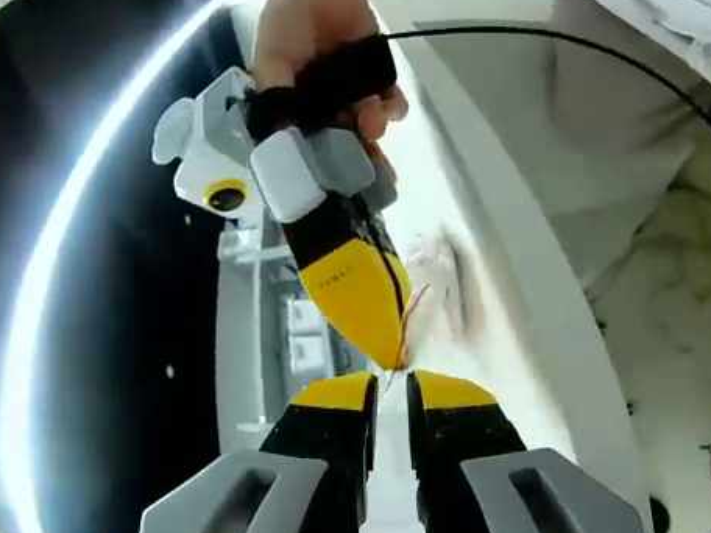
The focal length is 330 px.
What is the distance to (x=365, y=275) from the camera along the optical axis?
132 millimetres

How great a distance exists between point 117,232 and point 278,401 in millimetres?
1932

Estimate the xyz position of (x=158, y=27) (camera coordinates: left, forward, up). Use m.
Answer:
(2.336, 2.464, 2.541)

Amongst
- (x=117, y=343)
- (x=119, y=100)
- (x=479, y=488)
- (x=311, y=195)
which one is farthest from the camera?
(x=117, y=343)

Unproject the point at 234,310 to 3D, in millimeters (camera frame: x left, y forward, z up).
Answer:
(1386, 3592, -528)

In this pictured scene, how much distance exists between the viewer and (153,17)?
2.352m

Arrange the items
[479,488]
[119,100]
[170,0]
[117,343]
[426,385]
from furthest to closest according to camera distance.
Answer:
[170,0] > [117,343] > [119,100] > [426,385] > [479,488]

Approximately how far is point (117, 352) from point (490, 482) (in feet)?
8.977

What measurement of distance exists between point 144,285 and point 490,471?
120.69 inches

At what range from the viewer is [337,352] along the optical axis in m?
3.097

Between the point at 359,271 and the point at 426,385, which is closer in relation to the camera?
the point at 426,385

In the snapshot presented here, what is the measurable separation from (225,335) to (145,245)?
1356mm

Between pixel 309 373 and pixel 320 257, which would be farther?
pixel 309 373

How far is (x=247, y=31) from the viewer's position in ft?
12.925

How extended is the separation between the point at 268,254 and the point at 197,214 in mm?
1316

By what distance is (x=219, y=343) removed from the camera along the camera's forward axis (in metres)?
3.400

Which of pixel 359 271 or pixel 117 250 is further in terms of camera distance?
pixel 117 250

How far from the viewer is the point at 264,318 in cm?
283.3

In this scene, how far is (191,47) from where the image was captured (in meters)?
3.312

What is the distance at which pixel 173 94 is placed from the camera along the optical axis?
308.7cm

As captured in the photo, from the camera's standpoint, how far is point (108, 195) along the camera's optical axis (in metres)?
2.108

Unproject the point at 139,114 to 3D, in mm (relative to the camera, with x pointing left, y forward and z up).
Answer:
(2199, 2499, 1401)

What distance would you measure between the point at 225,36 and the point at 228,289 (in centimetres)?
410.2
